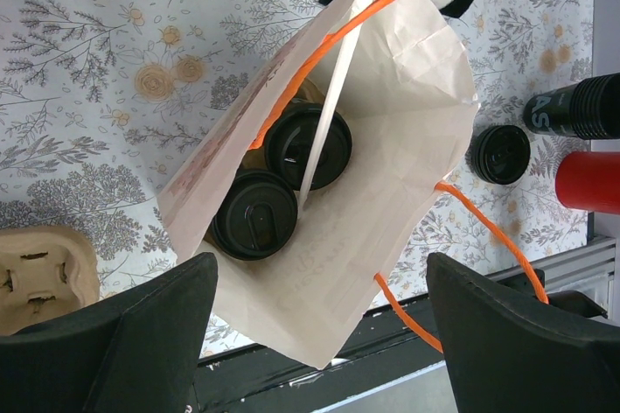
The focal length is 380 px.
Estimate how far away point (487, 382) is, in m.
0.093
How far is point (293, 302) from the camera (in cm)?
30.1
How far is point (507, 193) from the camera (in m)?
0.636
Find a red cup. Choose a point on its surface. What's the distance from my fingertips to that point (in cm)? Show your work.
Where the fingertips would meet: at (323, 254), depth ≈ 14.9 cm
Red cup: at (606, 180), depth ≈ 60.1 cm
Ahead = object depth - fingertip depth = 60.1 - 14.9 = 45.2 cm
Right of the fingertips ≈ 45.0 cm
Down from the fingertips ≈ -6.1 cm
Straight-line distance = sqrt(ahead^2 + right^2 + down^2) = sqrt(45.2^2 + 45.0^2 + (-6.1)^2) = 64.1 cm
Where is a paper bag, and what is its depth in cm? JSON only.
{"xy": [295, 297], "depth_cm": 30.7}
